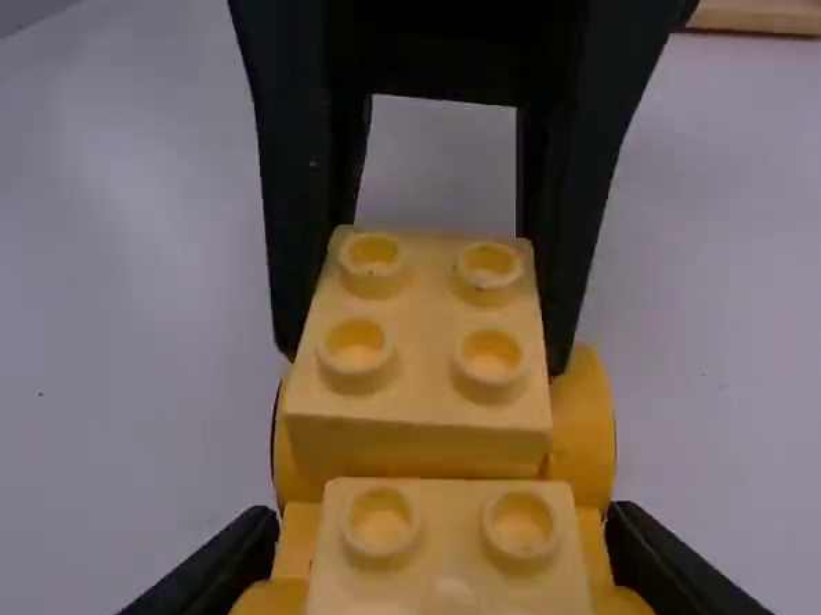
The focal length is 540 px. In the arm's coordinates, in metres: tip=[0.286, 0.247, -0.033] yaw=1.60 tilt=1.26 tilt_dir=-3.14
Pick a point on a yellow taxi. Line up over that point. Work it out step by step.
Yellow taxi: at (422, 442)
Spot straight below the gripper: (447, 536)
Offset right in the picture ≈ -0.005 m
Offset up in the picture ≈ -0.004 m
Picture right, in the arm's axes = (cos(yaw), sin(yaw)) = (cos(1.60), sin(1.60)) = (-0.029, 1.000)
Picture up, in the arm's axes = (-sin(yaw), cos(yaw)) = (-1.000, -0.029)
Move = offset right × picture right + offset up × picture up = -0.005 × (-0.029, 1.000) + (-0.004) × (-1.000, -0.029) = (0.004, -0.005) m
New position = tip + move = (0.286, 0.247) + (0.004, -0.005) = (0.290, 0.242) m
Length of the move = √(0.004² + (-0.005)²) = 0.006 m
Lined up already (within 0.02 m)? 0.006 < 0.02, so yes
